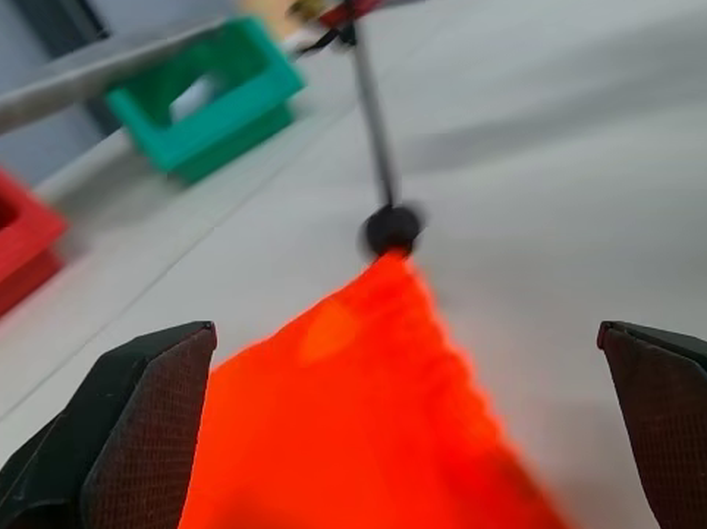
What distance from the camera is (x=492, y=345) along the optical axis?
173 mm

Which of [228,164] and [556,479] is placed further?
[228,164]

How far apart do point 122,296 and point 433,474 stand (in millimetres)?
227

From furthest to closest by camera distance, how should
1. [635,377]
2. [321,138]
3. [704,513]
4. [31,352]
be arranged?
[321,138], [31,352], [635,377], [704,513]

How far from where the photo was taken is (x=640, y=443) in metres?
0.090

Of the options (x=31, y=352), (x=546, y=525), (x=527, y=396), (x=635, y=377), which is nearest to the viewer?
(x=635, y=377)

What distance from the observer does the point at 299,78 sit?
41.3 cm

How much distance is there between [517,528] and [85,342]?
0.236m

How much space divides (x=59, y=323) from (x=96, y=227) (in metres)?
0.128

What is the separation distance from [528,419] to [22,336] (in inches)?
11.46

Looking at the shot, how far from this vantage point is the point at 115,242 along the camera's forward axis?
0.387 meters

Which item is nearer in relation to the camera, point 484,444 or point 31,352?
point 484,444

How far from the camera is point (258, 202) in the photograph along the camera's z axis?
344 millimetres

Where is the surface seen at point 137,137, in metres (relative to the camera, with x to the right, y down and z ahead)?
(-0.143, -0.084, 0.387)

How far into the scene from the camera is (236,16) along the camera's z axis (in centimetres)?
43.3

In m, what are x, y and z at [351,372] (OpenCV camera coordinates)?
(-0.001, 0.034, 0.179)

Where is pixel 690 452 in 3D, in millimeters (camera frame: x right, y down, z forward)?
(45, 25, 75)

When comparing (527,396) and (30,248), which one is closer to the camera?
(527,396)

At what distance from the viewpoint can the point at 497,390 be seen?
0.518 ft

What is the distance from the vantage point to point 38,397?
0.260 m

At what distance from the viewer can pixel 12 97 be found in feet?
1.173
